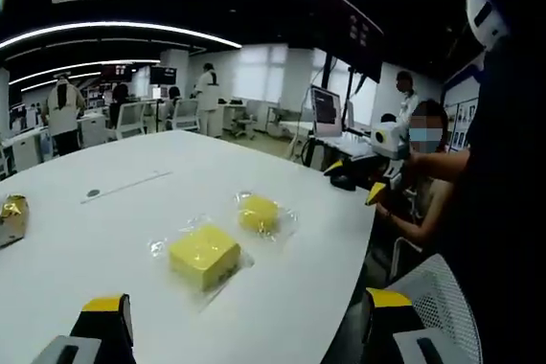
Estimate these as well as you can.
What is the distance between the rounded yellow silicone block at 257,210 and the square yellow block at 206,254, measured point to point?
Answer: They're about 5.9 in apart.
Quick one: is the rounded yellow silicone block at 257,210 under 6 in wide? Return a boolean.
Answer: True
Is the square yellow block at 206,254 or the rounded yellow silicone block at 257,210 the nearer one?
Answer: The square yellow block is in front.
